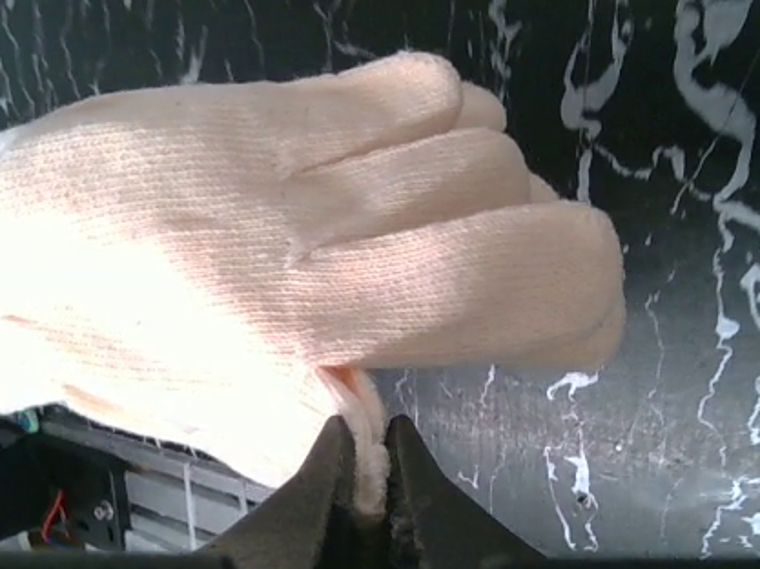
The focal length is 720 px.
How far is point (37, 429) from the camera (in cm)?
53.1
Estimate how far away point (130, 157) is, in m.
0.153
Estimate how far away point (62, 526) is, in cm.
51.7
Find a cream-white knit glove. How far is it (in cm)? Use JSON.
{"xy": [186, 263], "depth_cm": 15.0}
